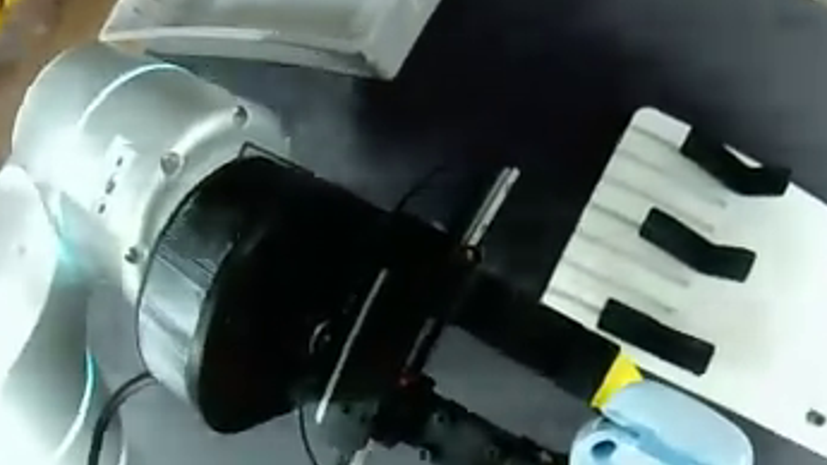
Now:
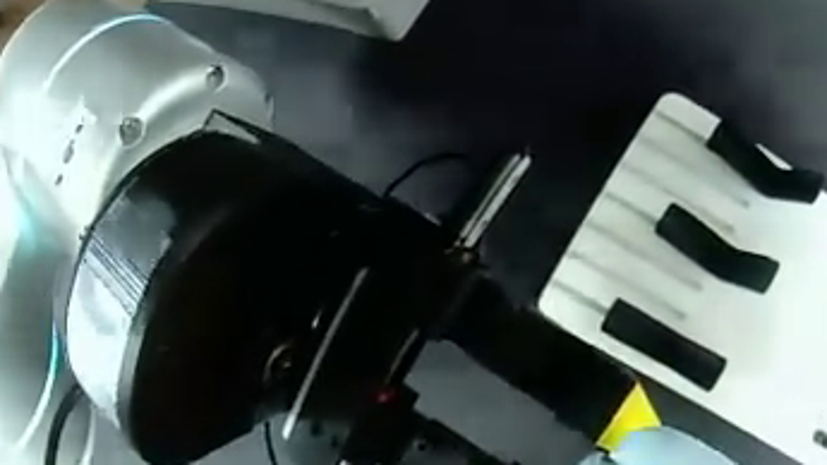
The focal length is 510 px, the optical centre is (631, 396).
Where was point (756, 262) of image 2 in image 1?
[734, 254]
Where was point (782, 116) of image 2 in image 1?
[752, 120]
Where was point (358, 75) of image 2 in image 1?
[356, 115]
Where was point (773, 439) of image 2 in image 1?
[766, 421]
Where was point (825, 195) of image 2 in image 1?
[794, 187]
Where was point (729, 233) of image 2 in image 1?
[709, 231]
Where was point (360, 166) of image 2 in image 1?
[369, 192]
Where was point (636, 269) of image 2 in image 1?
[625, 271]
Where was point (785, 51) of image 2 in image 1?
[748, 59]
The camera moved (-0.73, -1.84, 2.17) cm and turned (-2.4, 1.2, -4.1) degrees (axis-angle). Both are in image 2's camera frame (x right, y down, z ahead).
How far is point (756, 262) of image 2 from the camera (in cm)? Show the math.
In image 1: (734, 254)
Lens distortion: small
With the camera's turn undone = (734, 254) rotated by (2.4, -1.2, 4.1) degrees = (735, 239)
Disparity in y = 239 - 262 = -23 px
Pixels from centre = 239 - 396 = -157 px
Depth = (focal length * move down - pixels from centre * move ahead) / disparity = (510 * (-1.84) - (-157) * 2.17) / (-23) = (-938.4 - (-340.69)) / (-23) = -597.71 / (-23) = 26.0 cm
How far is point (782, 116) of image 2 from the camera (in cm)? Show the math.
In image 1: (752, 120)
Lens distortion: too large to triangulate
Depth ≈ 28.5 cm
